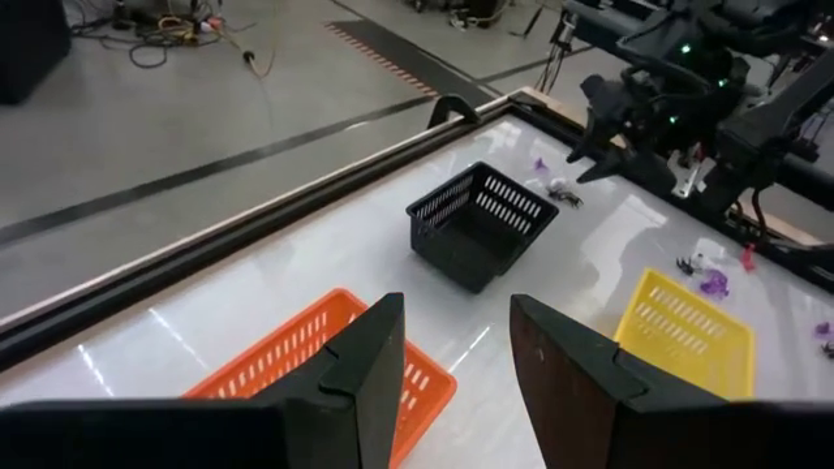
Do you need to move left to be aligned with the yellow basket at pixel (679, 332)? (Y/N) N
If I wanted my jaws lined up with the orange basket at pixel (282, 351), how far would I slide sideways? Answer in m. left: 0.104m
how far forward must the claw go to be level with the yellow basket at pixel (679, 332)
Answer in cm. 28.2cm
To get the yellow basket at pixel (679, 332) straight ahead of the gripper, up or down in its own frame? down
